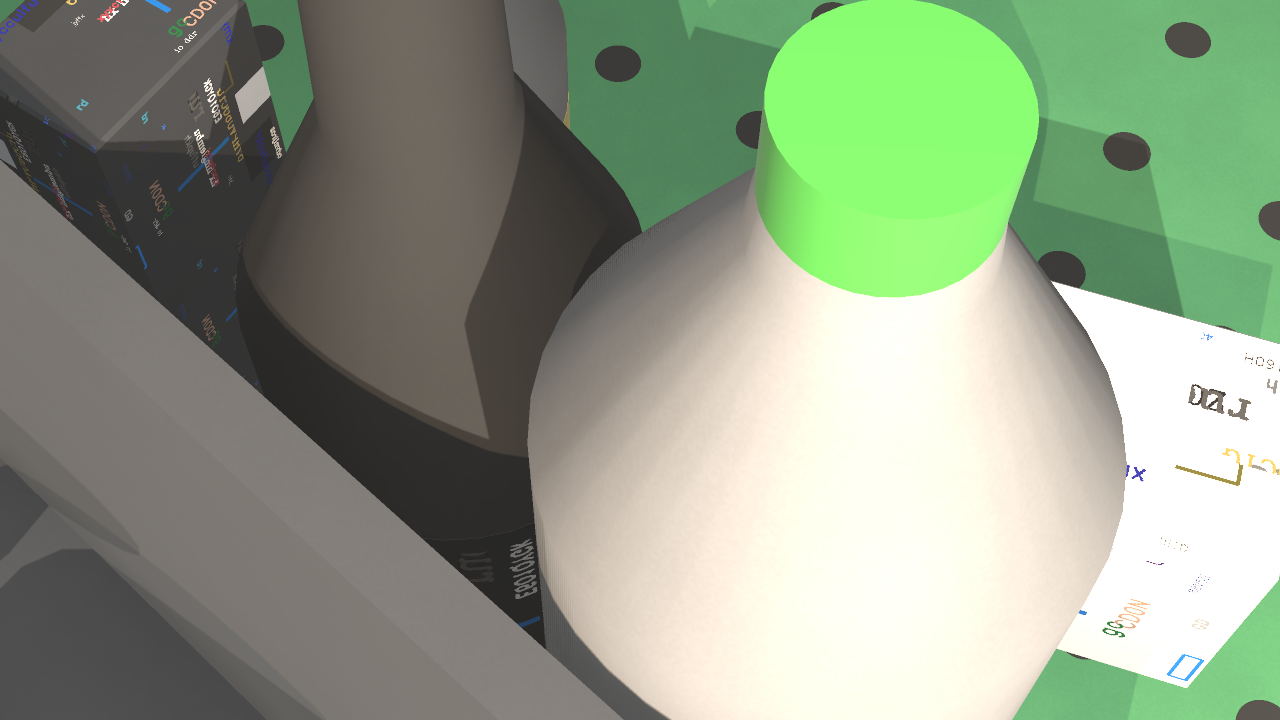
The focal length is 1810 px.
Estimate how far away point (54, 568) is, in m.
0.50
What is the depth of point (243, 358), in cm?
42.6
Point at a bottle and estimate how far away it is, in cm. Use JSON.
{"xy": [831, 410], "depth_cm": 21.7}
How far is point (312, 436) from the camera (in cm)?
32.4
